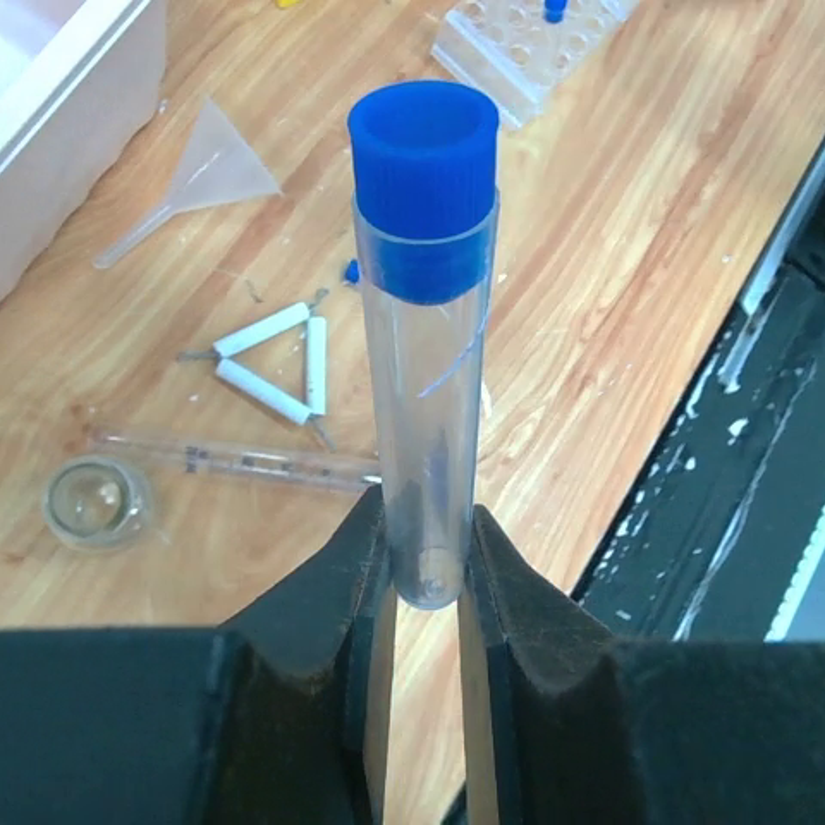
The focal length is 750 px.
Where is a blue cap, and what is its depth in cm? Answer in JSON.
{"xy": [427, 121], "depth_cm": 5.9}
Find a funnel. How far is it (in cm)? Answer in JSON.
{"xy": [224, 176], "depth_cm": 40.2}
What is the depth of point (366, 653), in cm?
7.9
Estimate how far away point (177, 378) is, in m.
0.394
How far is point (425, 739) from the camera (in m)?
0.396
